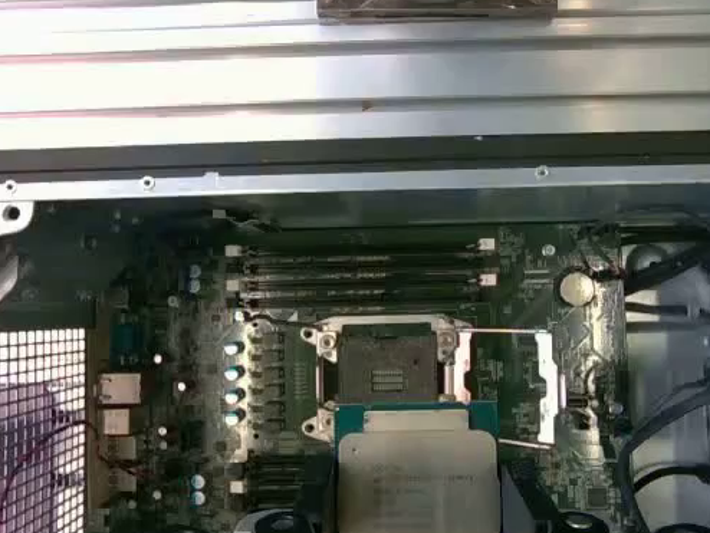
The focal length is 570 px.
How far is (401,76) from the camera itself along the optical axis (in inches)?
14.52

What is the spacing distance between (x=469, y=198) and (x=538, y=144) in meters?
0.08

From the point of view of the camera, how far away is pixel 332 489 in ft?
0.48

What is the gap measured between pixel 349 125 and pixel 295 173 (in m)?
0.18

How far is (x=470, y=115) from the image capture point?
1.191 feet

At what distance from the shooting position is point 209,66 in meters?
0.38

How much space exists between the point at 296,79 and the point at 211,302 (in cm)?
15.3

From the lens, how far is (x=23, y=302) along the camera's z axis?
252 mm

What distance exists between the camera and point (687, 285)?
0.35 metres

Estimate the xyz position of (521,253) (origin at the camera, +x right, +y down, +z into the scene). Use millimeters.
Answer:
(100, -8, 341)

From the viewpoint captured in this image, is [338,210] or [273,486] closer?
[338,210]

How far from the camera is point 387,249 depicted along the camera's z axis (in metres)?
0.34

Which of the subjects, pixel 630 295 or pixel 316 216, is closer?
pixel 316 216

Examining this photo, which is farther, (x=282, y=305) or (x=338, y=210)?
(x=282, y=305)

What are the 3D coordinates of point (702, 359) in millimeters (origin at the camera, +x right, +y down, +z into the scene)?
(215, 58, 341)

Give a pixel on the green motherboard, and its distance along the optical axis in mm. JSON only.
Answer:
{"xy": [168, 298], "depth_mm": 351}

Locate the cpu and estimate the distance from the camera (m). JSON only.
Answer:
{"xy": [420, 506], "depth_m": 0.150}

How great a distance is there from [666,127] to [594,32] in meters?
0.08

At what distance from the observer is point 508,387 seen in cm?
33.5
